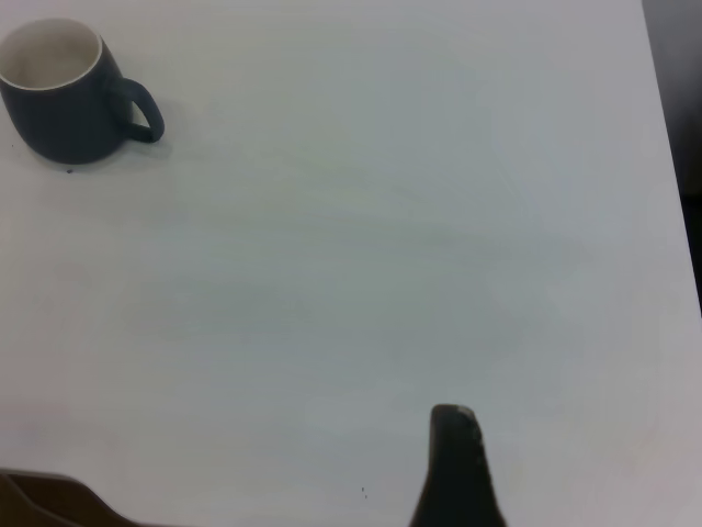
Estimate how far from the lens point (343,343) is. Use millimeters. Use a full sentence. The depth of point (343,343) is 490 mm.
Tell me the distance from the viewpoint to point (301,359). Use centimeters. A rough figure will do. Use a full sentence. Relative to the camera, point (301,359) sits at a depth of 48 cm.
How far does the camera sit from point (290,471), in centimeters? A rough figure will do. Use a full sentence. Looking through the camera, point (290,471) is about 44 cm away.
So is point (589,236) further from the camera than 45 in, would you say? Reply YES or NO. NO.
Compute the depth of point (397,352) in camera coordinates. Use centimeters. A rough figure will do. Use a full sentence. Along the camera's viewing axis, point (397,352) is 49 cm out.
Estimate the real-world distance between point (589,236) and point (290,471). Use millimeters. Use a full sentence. Point (589,236) and point (290,471) are 299 mm apart.
